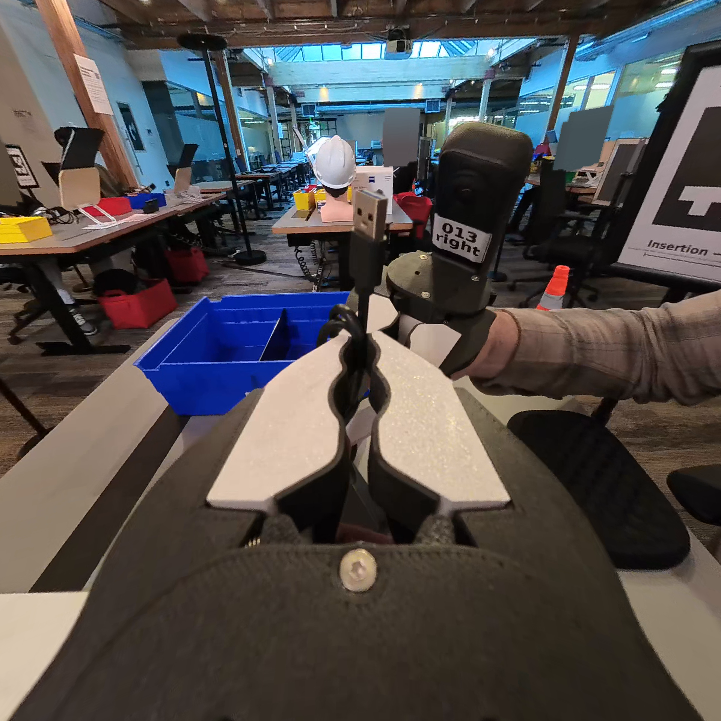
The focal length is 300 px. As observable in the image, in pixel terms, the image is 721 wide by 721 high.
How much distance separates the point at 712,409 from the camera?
1.499 m

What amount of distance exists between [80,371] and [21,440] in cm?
56.8

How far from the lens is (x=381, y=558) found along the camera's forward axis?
50mm

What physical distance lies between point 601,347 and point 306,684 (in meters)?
0.383

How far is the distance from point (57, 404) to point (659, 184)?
2509mm

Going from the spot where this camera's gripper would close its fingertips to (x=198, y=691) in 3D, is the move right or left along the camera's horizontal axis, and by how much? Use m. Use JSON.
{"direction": "left", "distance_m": 0.021}

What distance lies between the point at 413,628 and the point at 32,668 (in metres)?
0.366

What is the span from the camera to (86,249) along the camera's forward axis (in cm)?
185.7

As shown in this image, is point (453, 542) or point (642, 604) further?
point (642, 604)

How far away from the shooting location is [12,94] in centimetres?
439.6

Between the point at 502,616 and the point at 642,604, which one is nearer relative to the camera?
the point at 502,616

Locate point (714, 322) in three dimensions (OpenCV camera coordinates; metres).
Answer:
(0.351, -0.037, 0.300)

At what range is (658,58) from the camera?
15.495ft

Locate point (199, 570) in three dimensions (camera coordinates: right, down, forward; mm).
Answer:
(-26, 34, 49)

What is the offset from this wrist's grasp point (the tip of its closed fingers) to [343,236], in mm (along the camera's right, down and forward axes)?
(-92, -672, 1516)

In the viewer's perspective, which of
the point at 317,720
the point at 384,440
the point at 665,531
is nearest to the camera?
the point at 317,720

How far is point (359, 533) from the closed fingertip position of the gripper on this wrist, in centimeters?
23.3

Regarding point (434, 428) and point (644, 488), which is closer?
point (434, 428)

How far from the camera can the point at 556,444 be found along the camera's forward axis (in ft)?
1.186

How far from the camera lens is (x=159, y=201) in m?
2.806

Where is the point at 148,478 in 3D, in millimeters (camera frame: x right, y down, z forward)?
(-253, 140, 361)

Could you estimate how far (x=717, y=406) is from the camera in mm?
1520

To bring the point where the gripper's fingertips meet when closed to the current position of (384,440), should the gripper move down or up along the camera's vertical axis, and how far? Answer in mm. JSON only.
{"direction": "down", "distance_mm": 31}

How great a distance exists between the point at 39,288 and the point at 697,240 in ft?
9.165

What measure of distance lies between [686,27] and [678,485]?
7633mm

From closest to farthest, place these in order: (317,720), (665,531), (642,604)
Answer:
(317,720) < (642,604) < (665,531)

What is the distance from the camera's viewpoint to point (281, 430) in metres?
0.079
